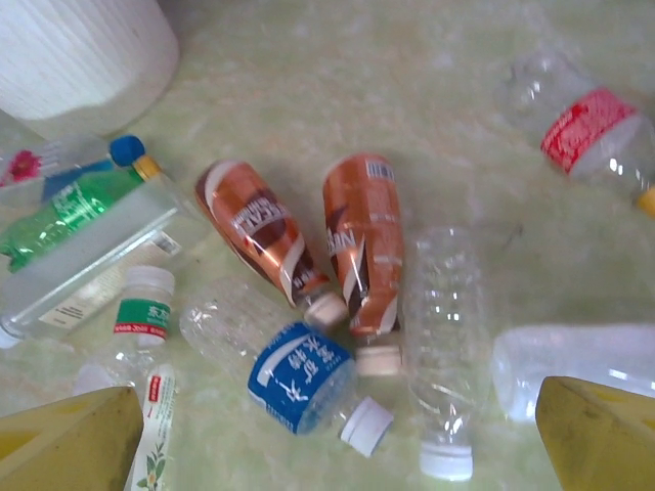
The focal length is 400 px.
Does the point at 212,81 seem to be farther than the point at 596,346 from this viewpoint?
Yes

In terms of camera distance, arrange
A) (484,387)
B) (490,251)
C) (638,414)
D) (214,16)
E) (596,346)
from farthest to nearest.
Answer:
(214,16) > (490,251) > (484,387) > (596,346) > (638,414)

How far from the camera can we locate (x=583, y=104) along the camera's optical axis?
0.284 metres

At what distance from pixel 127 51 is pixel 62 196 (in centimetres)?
17.8

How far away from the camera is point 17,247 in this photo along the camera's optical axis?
35.7cm

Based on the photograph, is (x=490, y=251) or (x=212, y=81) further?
(x=212, y=81)

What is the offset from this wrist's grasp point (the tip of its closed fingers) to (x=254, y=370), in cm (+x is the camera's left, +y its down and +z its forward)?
(5.1, 4.3, 16.2)

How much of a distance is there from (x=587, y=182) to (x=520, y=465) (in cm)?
22.3

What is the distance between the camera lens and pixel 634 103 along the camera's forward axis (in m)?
0.342

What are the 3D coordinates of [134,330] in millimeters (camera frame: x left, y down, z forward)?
(150, 65, 304)

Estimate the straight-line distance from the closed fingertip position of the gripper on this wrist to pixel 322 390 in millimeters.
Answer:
158

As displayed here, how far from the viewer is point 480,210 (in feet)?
1.093

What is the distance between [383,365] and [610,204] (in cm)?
22.1

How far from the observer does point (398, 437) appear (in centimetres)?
27.6

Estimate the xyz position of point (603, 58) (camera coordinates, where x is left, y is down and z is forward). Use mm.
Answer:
(-255, -175, 369)

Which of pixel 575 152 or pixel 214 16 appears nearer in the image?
pixel 575 152

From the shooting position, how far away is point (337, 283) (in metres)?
0.331

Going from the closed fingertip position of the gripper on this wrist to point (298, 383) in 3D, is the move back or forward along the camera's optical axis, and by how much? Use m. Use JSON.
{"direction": "forward", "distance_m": 0.150}

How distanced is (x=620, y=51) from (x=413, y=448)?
0.397 m

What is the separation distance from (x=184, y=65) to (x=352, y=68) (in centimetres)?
22.3

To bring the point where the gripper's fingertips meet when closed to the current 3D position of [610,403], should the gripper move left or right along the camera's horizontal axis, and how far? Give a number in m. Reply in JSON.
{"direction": "right", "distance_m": 0.051}

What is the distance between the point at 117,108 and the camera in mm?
454

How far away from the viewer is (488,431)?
0.871 ft

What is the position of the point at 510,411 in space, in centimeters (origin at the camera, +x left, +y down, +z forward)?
(-10.5, 9.7, 23.1)

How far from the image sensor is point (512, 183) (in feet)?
1.104

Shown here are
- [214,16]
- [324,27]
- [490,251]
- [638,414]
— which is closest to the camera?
[638,414]

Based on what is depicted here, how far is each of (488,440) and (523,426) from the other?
25 mm
